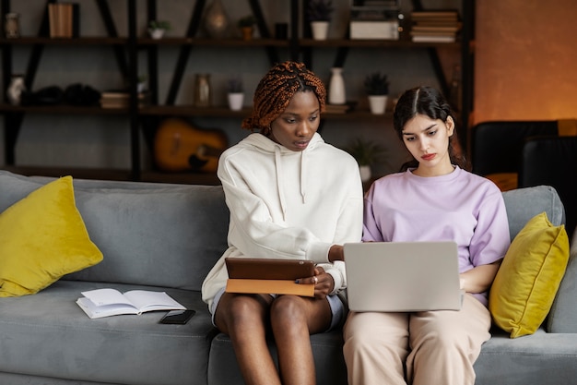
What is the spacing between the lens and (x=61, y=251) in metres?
3.19

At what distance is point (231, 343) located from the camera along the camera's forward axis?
271 cm

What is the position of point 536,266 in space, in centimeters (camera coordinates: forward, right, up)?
(259, 69, -21)

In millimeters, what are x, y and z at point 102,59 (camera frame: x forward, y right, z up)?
(6379, -1280, 915)

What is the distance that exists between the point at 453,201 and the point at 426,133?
0.74 feet

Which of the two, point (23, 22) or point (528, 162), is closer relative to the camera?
point (528, 162)

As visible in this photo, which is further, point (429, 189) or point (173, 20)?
point (173, 20)

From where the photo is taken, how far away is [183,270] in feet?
10.7

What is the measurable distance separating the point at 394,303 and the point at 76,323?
1025 mm

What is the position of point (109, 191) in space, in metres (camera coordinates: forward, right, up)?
(3.49, -0.68, 0.00)

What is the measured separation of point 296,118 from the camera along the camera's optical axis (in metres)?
2.87

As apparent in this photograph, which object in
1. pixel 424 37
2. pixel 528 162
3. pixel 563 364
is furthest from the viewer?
pixel 424 37

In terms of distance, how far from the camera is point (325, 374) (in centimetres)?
265

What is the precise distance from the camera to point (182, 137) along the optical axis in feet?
20.1

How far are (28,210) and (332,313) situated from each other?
121 centimetres

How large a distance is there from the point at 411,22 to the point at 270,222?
3.39m

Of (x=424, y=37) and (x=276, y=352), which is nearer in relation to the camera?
(x=276, y=352)

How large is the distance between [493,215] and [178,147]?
11.9 ft

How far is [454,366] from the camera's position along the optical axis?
2.39 m

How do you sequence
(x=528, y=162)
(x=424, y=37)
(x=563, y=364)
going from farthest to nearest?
(x=424, y=37)
(x=528, y=162)
(x=563, y=364)

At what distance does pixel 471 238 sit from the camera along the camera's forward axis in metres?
2.80

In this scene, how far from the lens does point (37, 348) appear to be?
2906 millimetres

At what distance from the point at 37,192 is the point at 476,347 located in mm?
1680
